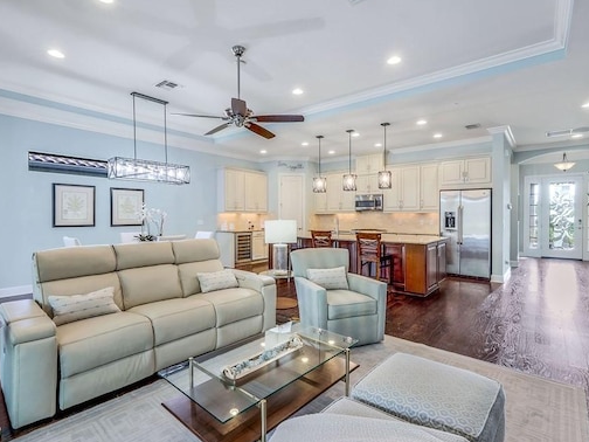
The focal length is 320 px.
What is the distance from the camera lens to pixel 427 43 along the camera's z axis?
3283 mm

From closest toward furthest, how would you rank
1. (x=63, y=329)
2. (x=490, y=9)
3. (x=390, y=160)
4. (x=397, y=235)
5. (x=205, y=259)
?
(x=63, y=329)
(x=490, y=9)
(x=205, y=259)
(x=397, y=235)
(x=390, y=160)

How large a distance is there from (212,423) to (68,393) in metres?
1.16

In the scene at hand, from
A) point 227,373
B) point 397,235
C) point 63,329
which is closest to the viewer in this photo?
point 227,373

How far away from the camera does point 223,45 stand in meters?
3.25

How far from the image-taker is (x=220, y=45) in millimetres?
3247

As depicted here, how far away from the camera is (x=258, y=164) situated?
29.2ft

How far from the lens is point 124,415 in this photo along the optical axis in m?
2.11

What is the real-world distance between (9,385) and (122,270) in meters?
1.21

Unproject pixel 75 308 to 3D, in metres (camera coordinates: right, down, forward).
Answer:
(-1.73, 0.69, 2.47)

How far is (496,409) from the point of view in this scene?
1601 mm

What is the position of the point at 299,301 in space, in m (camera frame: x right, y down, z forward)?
(0.05, 0.85, 3.40)

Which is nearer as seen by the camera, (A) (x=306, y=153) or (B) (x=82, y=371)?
(B) (x=82, y=371)

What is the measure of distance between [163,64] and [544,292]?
6676 millimetres

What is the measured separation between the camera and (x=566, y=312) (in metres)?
4.42

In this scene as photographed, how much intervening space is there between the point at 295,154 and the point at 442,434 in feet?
25.0

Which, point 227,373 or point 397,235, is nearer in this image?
point 227,373

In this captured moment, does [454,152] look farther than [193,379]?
Yes

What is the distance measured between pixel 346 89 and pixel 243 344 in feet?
11.8

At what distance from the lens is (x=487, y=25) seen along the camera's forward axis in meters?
2.98

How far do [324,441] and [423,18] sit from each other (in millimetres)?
3244

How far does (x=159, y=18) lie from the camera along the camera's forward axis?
9.24 feet

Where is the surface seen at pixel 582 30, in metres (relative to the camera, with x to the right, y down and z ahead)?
(2.43, -1.61, 2.82)
